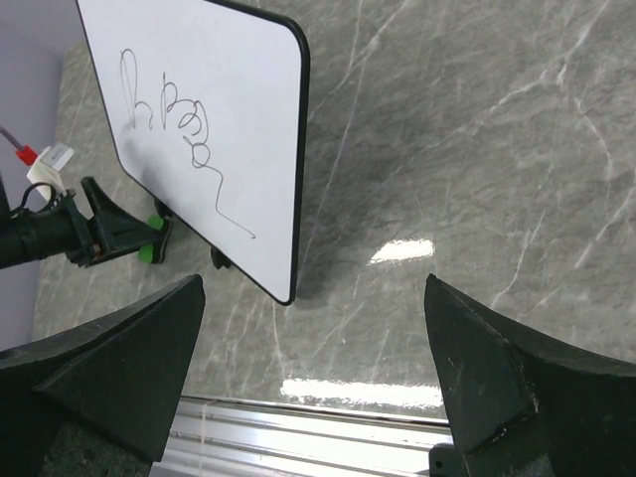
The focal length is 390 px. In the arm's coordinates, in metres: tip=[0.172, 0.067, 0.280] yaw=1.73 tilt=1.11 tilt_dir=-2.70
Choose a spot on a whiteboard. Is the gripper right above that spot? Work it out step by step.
Whiteboard: at (204, 79)
Where the gripper would land: (461, 295)
Error right in the picture: about -0.195 m
Error up in the picture: about 0.204 m
Picture right, in the arm's axes = (cos(yaw), sin(yaw)) = (cos(1.73), sin(1.73)) = (-0.159, 0.987)
Picture up, in the arm's axes = (-sin(yaw), cos(yaw)) = (-0.987, -0.159)
Move = error right * picture right + error up * picture up = -0.195 * (-0.159, 0.987) + 0.204 * (-0.987, -0.159) = (-0.170, -0.225) m
New position = tip + move = (0.172, 0.067) + (-0.170, -0.225) = (0.002, -0.158) m
Length of the move = sqrt((-0.170)^2 + (-0.225)^2) = 0.282 m
Lined up (within 0.02 m)? 0.282 >= 0.02, so no
